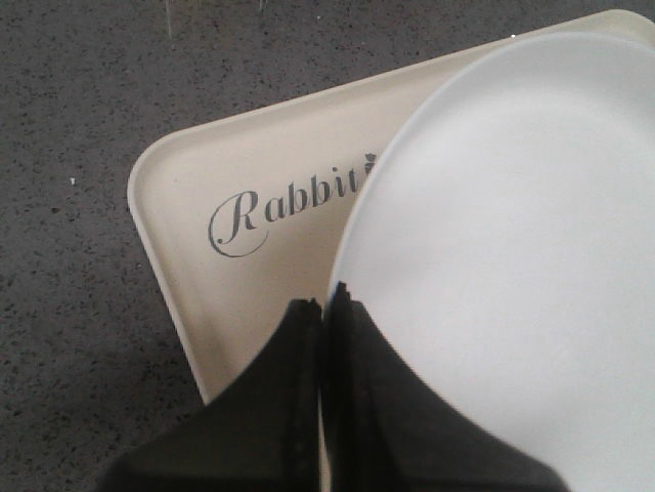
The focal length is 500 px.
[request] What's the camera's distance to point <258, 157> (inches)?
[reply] about 10.5 inches
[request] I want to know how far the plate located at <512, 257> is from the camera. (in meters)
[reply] about 0.177 meters
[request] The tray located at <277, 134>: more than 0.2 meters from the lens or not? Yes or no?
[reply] yes
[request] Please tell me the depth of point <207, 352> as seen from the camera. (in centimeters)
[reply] about 21.8 centimeters
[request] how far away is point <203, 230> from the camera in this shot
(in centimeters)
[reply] about 24.4 centimeters
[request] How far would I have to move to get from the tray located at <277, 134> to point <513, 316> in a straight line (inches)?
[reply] about 6.2 inches
